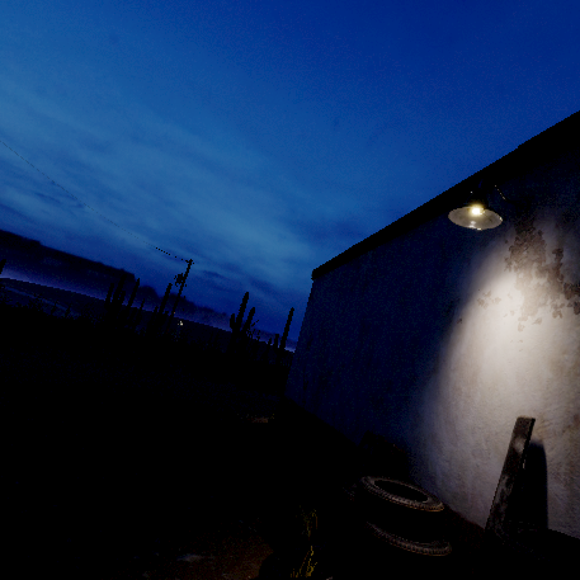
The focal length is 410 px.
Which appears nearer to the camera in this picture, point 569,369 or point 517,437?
point 569,369

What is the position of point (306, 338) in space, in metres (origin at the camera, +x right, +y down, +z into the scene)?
(0.45, 1.20, 10.31)

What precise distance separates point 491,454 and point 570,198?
2.19 metres

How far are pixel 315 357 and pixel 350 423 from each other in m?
2.94

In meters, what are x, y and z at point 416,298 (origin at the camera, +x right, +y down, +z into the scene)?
(1.67, 0.12, 5.19)

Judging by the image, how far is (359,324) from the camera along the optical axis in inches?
274

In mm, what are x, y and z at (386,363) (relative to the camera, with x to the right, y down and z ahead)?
(1340, 1008, 5547)

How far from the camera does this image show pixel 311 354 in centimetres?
940

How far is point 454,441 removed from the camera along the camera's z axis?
12.2 feet

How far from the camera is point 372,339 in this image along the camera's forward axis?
6245 millimetres

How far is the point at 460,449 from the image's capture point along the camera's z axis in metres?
3.63

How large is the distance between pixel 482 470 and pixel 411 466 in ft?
3.68

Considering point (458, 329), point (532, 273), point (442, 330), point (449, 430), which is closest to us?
point (532, 273)

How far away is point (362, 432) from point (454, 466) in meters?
2.15

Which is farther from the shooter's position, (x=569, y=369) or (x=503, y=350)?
(x=503, y=350)

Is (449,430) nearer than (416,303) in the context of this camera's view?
Yes

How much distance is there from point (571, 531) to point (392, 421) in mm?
2565

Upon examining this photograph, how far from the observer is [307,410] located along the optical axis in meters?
8.47

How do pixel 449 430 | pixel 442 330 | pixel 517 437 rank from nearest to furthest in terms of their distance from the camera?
1. pixel 517 437
2. pixel 449 430
3. pixel 442 330

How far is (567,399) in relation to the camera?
8.74 ft

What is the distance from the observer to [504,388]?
327 cm

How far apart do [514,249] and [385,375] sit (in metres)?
2.58

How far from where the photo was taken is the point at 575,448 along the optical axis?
253 centimetres
